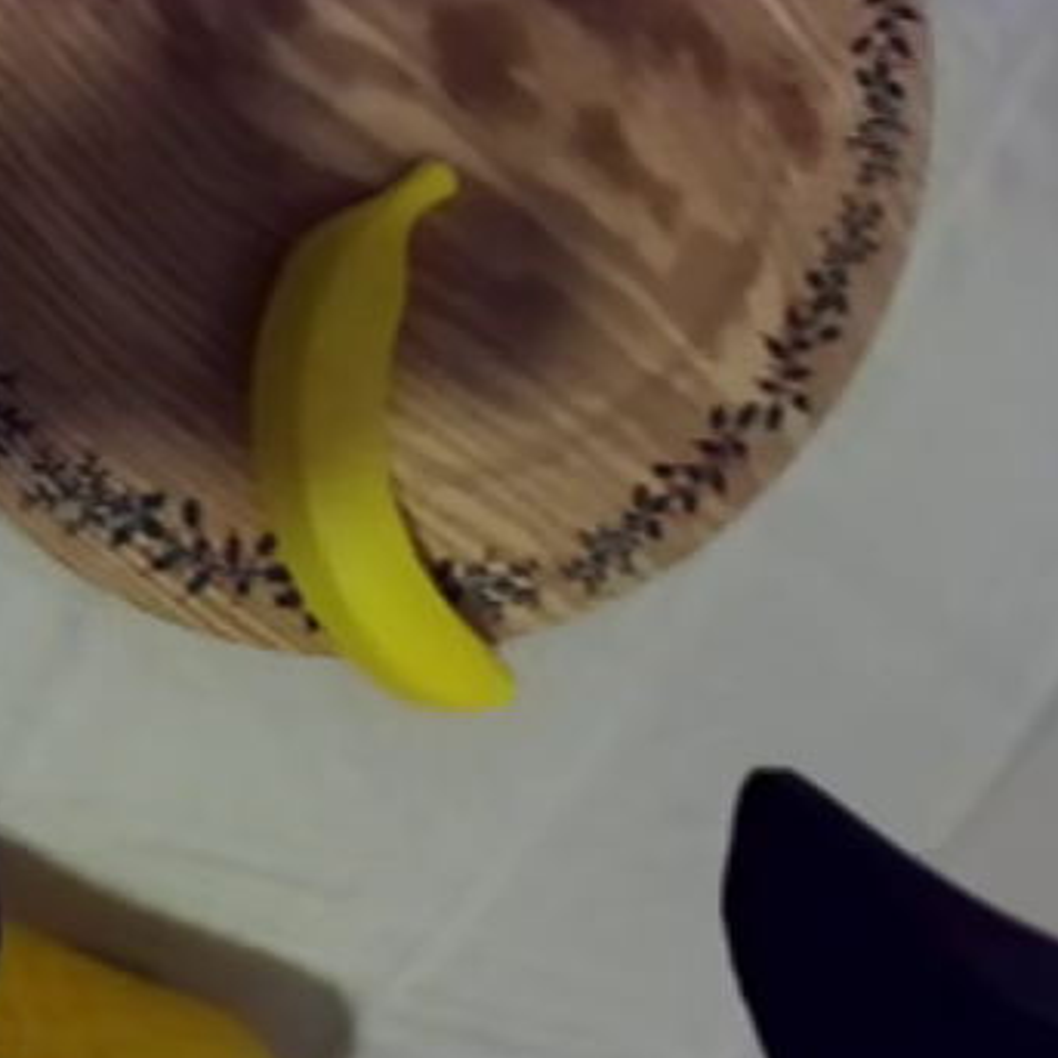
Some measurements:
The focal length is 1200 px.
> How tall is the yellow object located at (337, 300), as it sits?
4.5 cm
